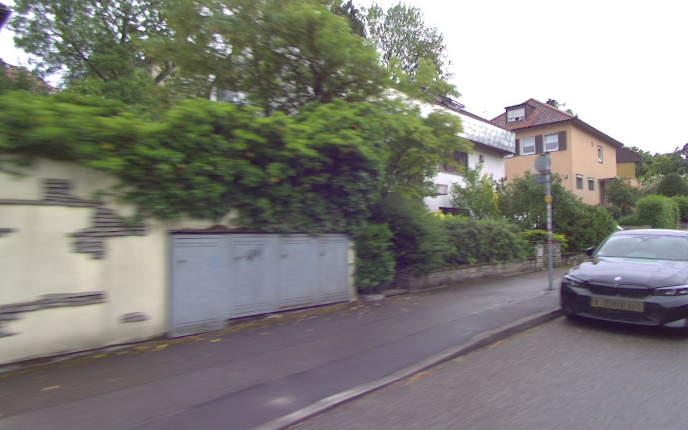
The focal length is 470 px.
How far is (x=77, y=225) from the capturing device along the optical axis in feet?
17.6

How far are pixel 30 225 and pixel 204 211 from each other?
2.00 meters

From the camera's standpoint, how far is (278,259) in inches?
289

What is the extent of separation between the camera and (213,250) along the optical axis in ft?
21.3

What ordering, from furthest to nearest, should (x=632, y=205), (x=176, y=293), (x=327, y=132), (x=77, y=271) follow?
1. (x=632, y=205)
2. (x=327, y=132)
3. (x=176, y=293)
4. (x=77, y=271)

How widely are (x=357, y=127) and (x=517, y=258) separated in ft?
25.4

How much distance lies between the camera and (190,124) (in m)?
6.12

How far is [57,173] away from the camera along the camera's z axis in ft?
17.2

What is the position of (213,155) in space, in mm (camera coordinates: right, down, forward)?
(-1744, -768, 6349)

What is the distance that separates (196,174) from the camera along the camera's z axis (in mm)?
6379

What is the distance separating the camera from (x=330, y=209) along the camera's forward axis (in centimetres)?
828

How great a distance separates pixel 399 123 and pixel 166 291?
5.58 meters

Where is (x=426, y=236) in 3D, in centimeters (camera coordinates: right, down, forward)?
(174, 44, 988)

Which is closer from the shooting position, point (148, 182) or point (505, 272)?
point (148, 182)

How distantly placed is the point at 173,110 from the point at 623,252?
8.10 metres

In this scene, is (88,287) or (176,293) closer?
(88,287)

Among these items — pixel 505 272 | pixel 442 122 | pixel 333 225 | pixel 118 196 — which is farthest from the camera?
pixel 505 272

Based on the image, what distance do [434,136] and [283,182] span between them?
17.4ft

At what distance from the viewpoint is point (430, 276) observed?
33.8 feet

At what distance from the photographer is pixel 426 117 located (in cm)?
1060

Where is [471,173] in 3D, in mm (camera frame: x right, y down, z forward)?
(5393, -1684, 19992)

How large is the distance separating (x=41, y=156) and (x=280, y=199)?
3.13m

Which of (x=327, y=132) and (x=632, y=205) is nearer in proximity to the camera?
(x=327, y=132)
